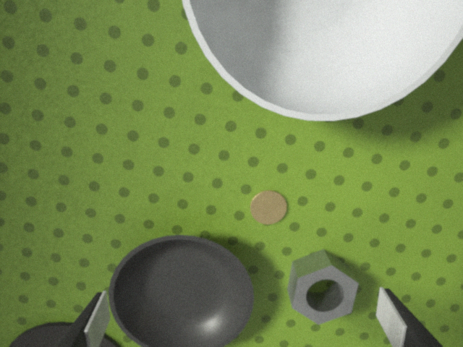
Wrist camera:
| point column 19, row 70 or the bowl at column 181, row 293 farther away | the bowl at column 181, row 293 |
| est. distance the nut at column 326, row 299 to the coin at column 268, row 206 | 7.6 centimeters |
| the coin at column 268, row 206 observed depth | 25.0 centimeters |
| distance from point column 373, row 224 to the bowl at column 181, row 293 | 13.5 centimeters |
